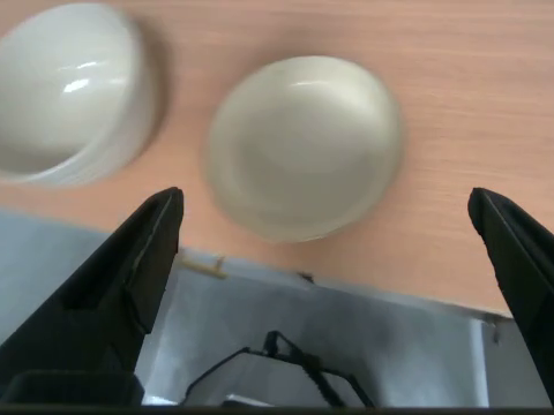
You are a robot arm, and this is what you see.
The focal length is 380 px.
Can you tell me whether the bowl located at 54,93 or the dish located at 302,145 is closer to the camera?
1: the dish
2: the bowl
1: the dish
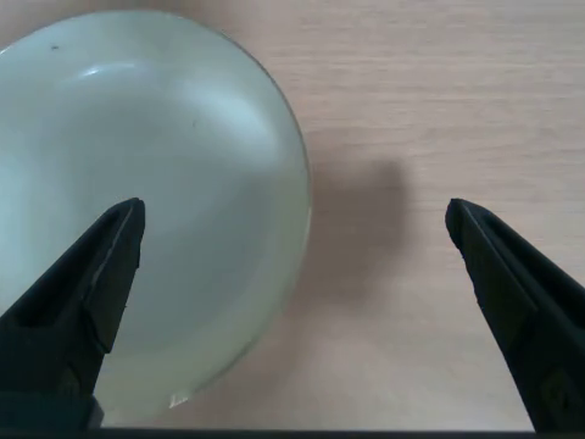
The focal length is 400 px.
Can you tell me whether point 553,296 or point 453,144 is closer to the camera?
1: point 553,296
2: point 453,144
1: point 553,296
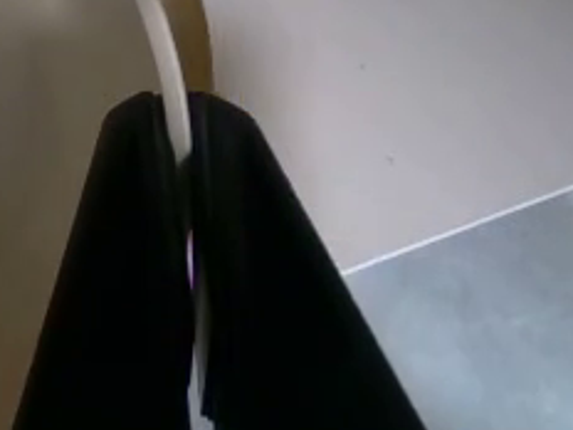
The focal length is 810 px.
Can you tell me whether point 272,92 or point 502,245 is closer to the camera?
1: point 502,245
2: point 272,92
2: point 272,92
